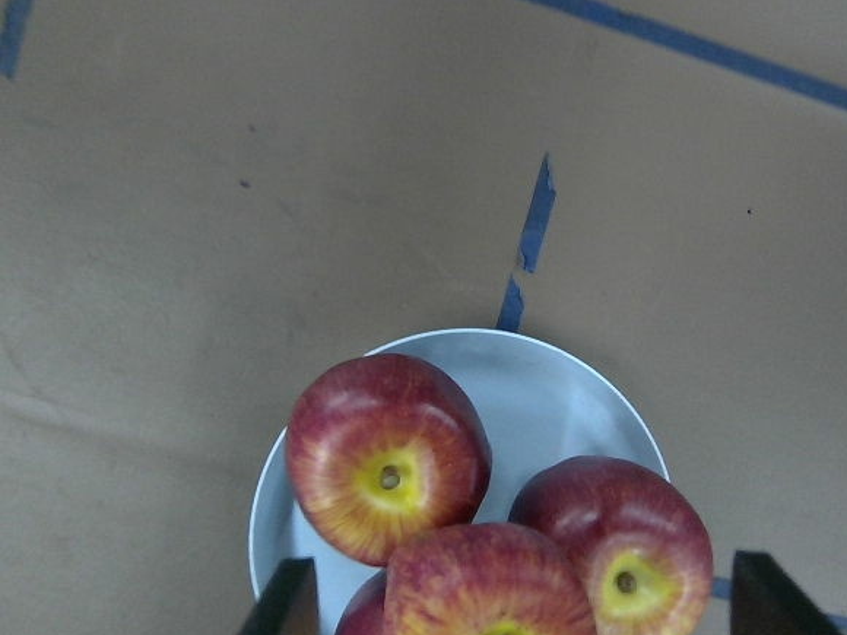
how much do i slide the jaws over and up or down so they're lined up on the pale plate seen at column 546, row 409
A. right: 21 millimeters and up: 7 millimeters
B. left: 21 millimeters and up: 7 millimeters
A.
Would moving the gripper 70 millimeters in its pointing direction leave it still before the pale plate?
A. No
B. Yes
B.
